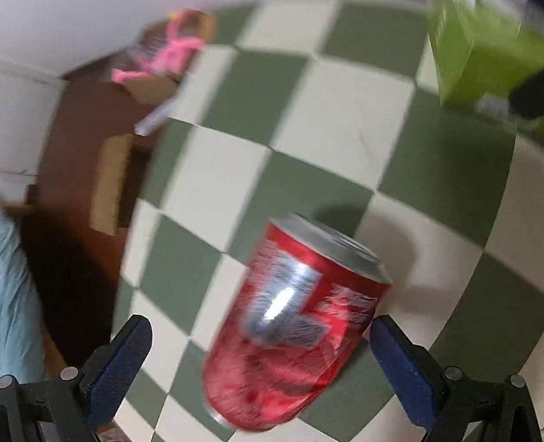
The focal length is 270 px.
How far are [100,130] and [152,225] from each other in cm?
118.4

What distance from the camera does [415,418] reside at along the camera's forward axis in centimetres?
5.9

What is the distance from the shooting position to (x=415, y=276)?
132mm

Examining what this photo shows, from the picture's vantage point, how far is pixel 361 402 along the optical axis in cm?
13.4

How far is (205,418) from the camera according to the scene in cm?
18.0

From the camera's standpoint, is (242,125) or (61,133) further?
(61,133)

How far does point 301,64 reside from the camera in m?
0.17

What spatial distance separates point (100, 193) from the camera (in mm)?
634

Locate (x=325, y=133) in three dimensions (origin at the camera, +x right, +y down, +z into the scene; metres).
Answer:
(0.034, -0.055, 0.160)

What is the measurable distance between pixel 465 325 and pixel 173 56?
790mm

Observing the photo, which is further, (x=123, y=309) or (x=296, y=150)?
(x=123, y=309)

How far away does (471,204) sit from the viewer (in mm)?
121

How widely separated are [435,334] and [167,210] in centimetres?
21.4

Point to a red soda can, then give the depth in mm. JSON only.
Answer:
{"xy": [292, 327], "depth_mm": 98}

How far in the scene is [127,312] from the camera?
225mm

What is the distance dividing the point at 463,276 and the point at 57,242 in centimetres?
170.8

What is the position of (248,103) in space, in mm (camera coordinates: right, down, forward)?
(-17, -88, 185)

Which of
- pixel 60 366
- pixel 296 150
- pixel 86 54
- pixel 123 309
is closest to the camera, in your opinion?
pixel 296 150

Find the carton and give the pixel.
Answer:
[487,53]
